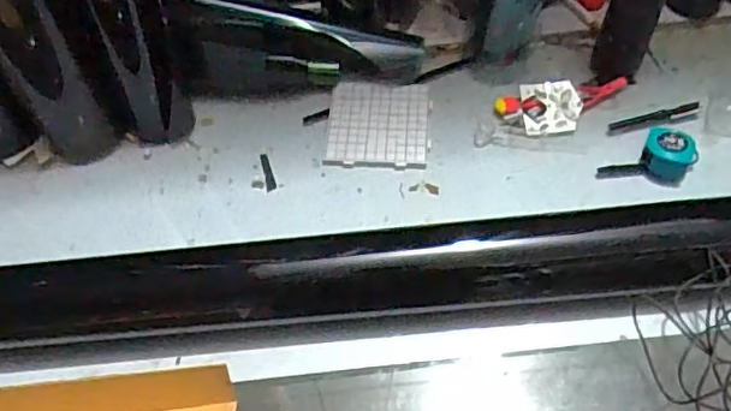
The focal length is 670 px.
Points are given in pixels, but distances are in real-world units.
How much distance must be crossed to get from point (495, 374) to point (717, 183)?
0.41 metres

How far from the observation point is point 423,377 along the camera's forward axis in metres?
0.78

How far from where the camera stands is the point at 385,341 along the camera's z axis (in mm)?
864

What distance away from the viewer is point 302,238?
905 mm

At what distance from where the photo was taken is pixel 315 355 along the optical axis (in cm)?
85.0

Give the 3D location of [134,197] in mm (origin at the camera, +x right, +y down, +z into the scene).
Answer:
(-325, -11, 938)

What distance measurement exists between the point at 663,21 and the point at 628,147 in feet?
0.83

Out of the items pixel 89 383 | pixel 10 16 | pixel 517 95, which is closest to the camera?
pixel 89 383

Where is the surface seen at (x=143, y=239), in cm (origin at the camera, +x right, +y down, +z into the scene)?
(-29.9, 4.6, 90.1)

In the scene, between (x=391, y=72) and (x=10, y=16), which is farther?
(x=391, y=72)

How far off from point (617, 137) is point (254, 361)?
23.15 inches

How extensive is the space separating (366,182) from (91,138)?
1.327 ft

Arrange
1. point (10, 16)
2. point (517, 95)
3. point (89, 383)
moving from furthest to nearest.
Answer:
point (517, 95) → point (10, 16) → point (89, 383)

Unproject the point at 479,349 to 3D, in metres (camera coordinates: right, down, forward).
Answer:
(0.141, 0.179, 0.831)

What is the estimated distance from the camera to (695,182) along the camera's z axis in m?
0.91

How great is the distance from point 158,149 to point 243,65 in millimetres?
175

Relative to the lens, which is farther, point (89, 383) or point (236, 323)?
point (236, 323)

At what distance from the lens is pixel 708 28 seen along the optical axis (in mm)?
1055

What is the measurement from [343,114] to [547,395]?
47.9 centimetres

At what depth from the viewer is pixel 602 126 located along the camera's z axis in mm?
958

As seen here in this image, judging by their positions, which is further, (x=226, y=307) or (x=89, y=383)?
(x=226, y=307)

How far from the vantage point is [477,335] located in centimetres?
84.9

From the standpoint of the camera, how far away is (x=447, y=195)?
36.40 inches
